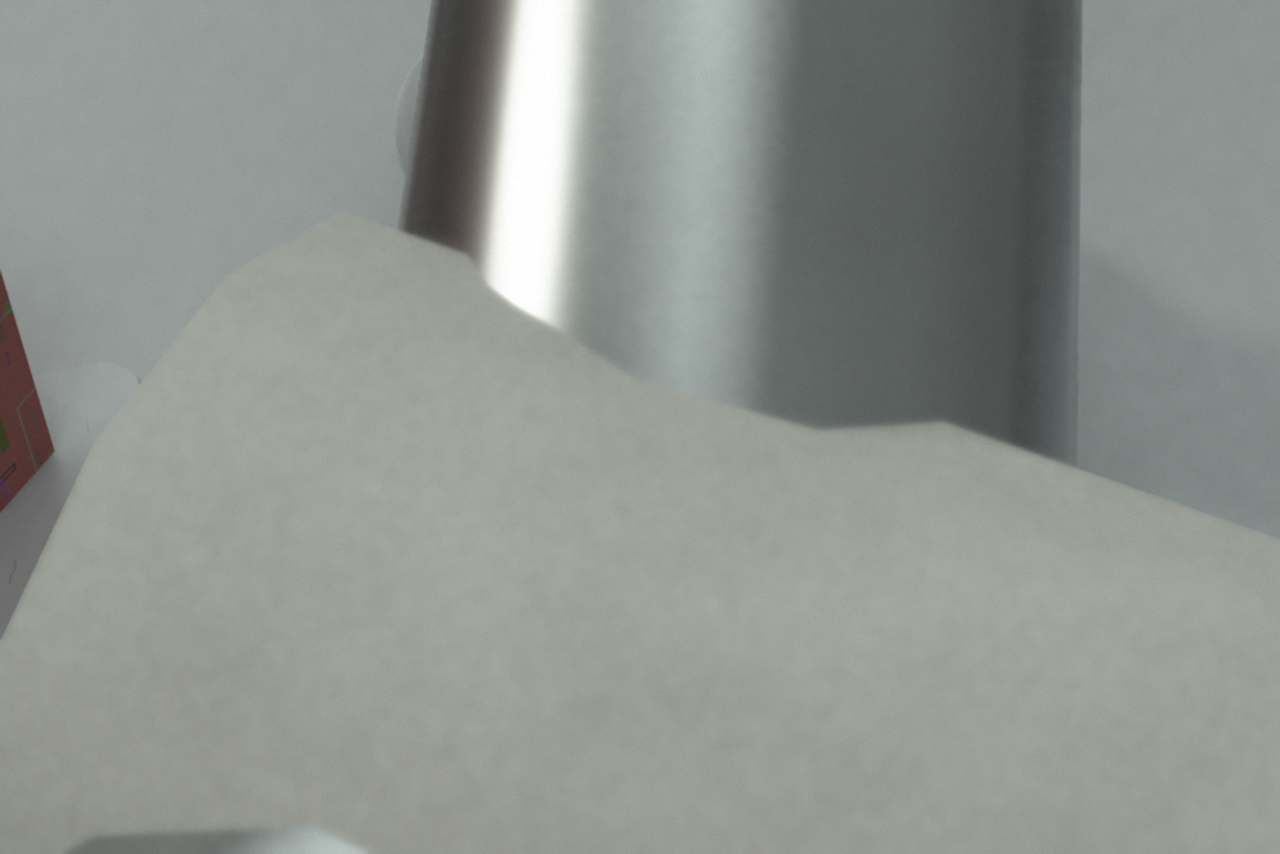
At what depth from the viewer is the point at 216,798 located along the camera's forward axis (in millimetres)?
146

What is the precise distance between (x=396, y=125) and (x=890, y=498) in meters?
0.452

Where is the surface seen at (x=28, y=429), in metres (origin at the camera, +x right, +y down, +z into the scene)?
(-0.142, 0.001, 0.553)

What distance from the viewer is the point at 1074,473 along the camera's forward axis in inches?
6.32

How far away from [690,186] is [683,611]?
3.5 cm

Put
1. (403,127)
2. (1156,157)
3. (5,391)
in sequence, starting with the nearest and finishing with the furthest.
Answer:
(5,391), (403,127), (1156,157)

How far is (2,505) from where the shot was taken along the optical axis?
555mm

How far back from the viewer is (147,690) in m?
0.148

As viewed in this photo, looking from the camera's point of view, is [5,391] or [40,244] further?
[40,244]

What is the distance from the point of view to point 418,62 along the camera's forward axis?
589mm

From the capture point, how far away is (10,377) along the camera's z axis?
1.763 ft

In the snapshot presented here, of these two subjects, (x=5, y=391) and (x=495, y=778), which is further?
(x=5, y=391)

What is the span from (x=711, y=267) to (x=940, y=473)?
0.85 inches

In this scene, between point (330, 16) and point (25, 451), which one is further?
point (330, 16)

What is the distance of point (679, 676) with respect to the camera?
14.2cm

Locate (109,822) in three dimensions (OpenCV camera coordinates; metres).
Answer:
(-0.033, 0.025, 0.149)

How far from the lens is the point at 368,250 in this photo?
171 mm

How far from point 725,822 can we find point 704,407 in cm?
3.1

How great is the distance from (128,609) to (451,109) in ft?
0.172

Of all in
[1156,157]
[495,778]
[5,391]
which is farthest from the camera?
[1156,157]

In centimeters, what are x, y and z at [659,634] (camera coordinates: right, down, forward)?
(0.1, 1.3, 14.4)

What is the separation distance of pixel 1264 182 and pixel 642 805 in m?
0.522

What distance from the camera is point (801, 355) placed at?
161mm
